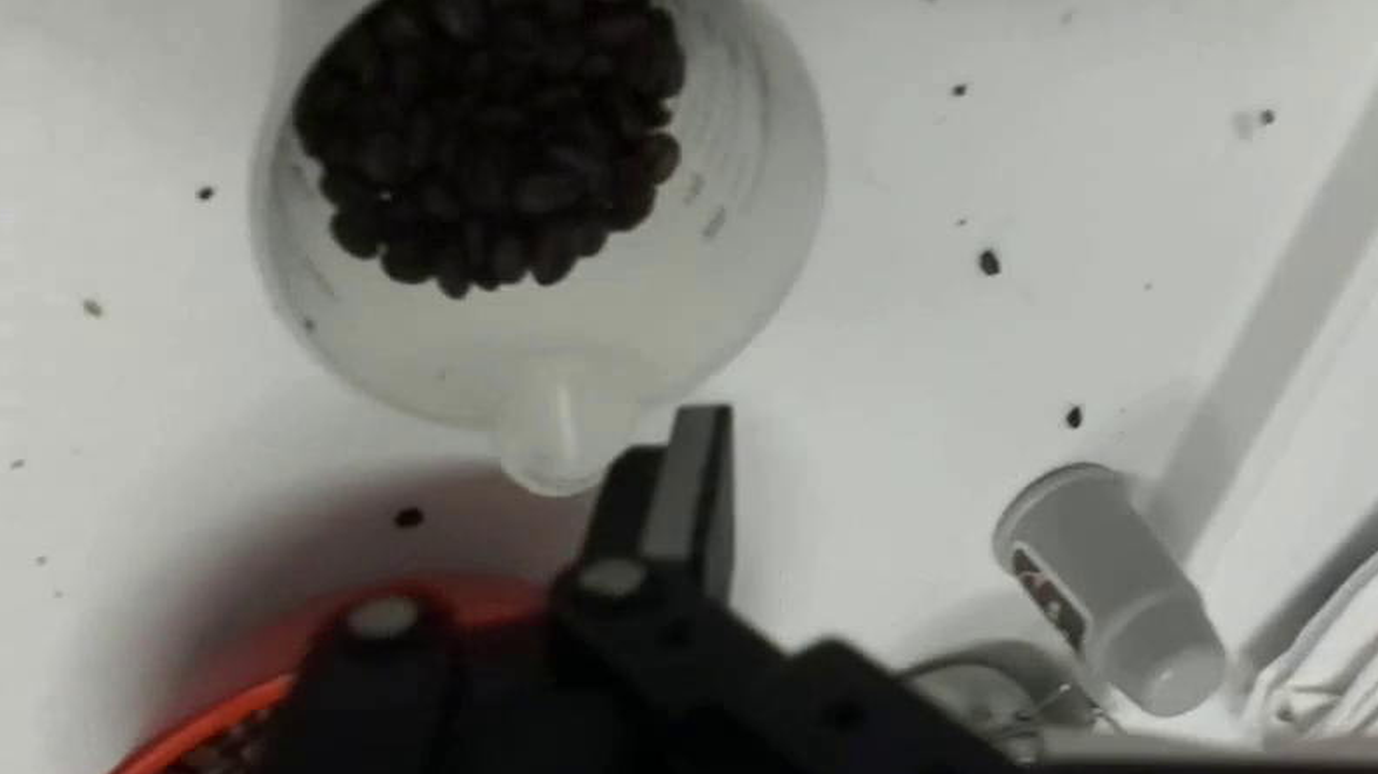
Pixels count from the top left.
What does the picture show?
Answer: A black gripper reaches over a white surface near a clear container of dark beans, with part of a red container below, a grey container lying at the right, and dark bits scattered around.
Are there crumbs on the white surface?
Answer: Yes, several dark bits.
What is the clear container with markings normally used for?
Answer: Measuring and pouring ingredients.
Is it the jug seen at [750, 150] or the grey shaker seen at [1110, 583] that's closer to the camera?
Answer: The jug is in front.
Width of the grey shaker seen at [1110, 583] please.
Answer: 1.5 inches, roughly.
